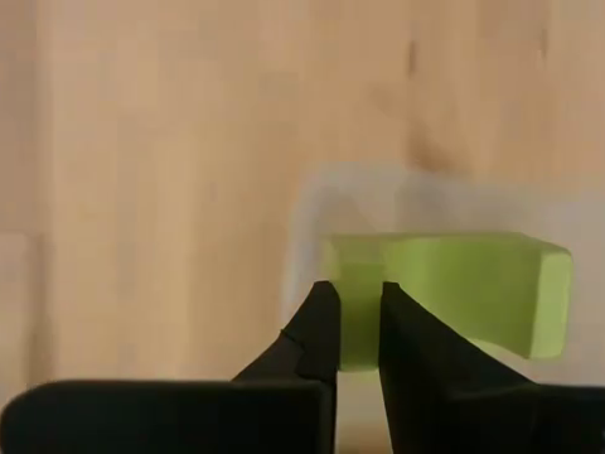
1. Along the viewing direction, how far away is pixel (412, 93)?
28.1 centimetres
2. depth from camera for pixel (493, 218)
28.5 centimetres
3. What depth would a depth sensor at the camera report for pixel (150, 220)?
28.4 centimetres
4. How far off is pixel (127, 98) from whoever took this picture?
28.0 centimetres
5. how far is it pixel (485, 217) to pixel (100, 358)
28.9 centimetres
